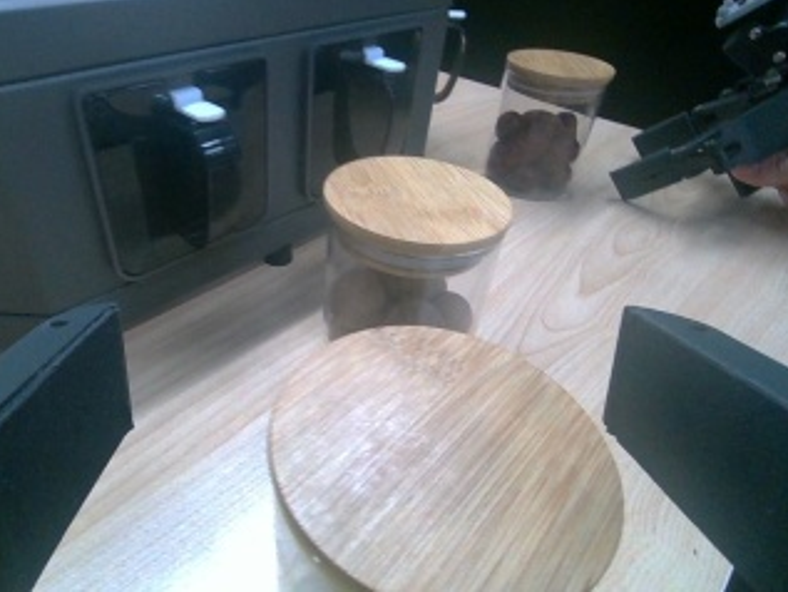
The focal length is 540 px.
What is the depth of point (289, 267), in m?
0.25
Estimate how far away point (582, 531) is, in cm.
7.3
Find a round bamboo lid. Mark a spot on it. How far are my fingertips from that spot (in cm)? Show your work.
Where the fingertips would meet: pixel (366, 330), depth: about 11.4 cm
Round bamboo lid: pixel (545, 65), depth: about 31.1 cm
Forward = object depth - fingertip depth = 31.1 - 11.4 = 19.7 cm
Right of the fingertips: about 12.1 cm
Down from the fingertips: about -14.0 cm
Total distance = sqrt(forward^2 + right^2 + down^2) = sqrt(19.7^2 + 12.1^2 + (-14.0)^2) = 27.0 cm
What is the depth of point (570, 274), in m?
0.27
